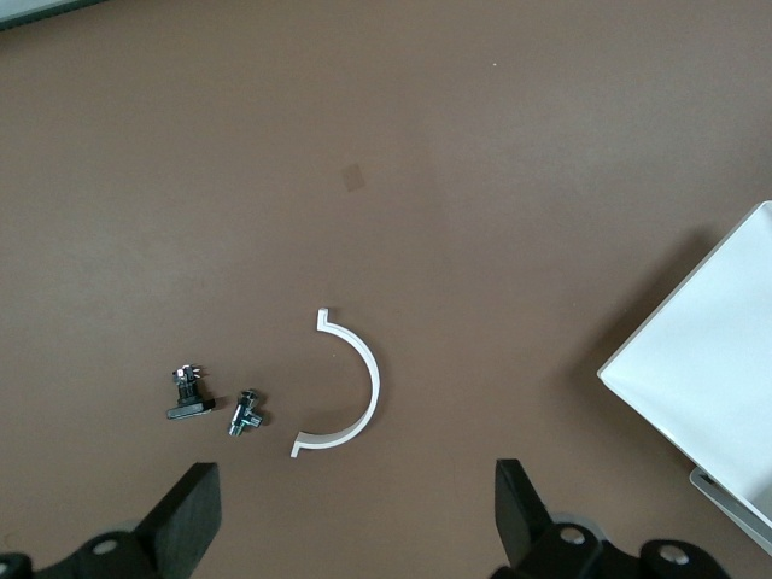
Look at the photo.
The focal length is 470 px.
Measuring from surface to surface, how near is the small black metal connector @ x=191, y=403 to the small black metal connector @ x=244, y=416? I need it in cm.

Approximately 3 centimetres

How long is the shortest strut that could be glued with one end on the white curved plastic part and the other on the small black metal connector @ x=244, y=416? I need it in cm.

Approximately 5 centimetres

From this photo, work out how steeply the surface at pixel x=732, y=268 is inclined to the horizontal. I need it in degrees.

Approximately 7 degrees

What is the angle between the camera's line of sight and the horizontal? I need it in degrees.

Approximately 84 degrees

